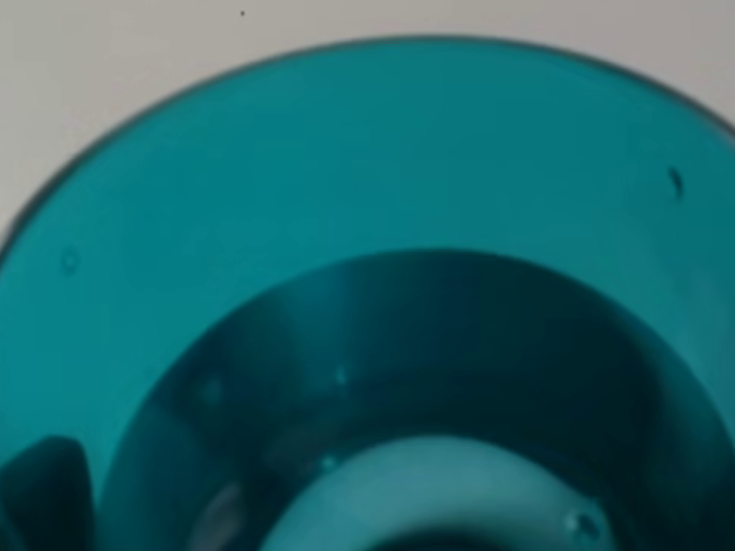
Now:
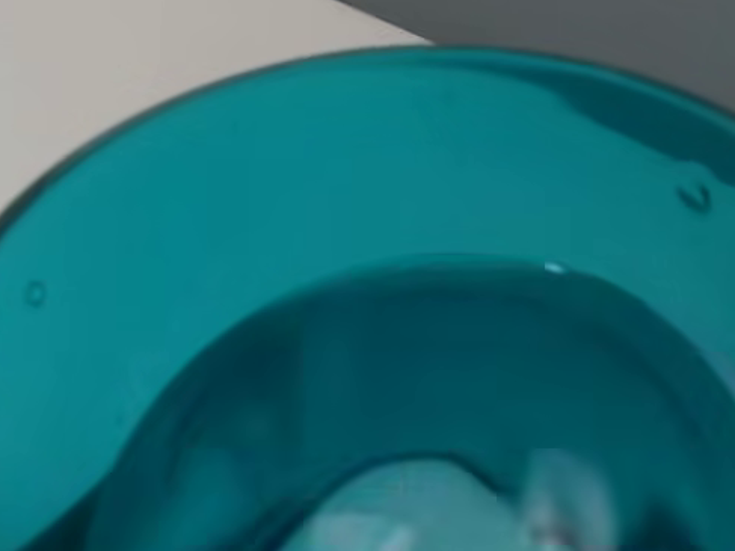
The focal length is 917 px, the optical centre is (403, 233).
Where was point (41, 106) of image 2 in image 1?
[74, 42]
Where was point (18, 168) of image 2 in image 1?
[43, 114]
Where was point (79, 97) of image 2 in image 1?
[121, 30]
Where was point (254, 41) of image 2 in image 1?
out of view
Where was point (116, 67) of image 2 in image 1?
out of view
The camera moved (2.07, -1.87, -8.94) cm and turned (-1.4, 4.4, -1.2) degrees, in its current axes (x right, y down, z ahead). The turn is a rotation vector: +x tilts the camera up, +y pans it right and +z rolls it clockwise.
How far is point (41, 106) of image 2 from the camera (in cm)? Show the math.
In image 1: (74, 42)
Lens distortion: small
Without the rotation = (74, 42) rotated by (1.4, -4.4, 1.2) degrees = (-6, 4)
Parallax in y = 4 − 106 = -102 px
Pixels from centre = 4 − 233 = -229 px
Depth = (focal length × move down − pixels from centre × move ahead) / parallax = (917 × (-1.87) − (-229) × (-8.94)) / (-102) = (-1714.79 − 2047.26) / (-102) = -3762.05 / (-102) = 36.9 cm
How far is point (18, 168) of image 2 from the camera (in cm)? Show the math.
In image 1: (43, 114)
Lens distortion: small
Without the rotation = (43, 114) rotated by (1.4, -4.4, 1.2) degrees = (-40, 78)
Parallax in y = 78 − 168 = -90 px
Pixels from centre = 78 − 233 = -155 px
Depth = (focal length × move down − pixels from centre × move ahead) / parallax = (917 × (-1.87) − (-155) × (-8.94)) / (-90) = (-1714.79 − 1385.7) / (-90) = -3100.49 / (-90) = 34.4 cm
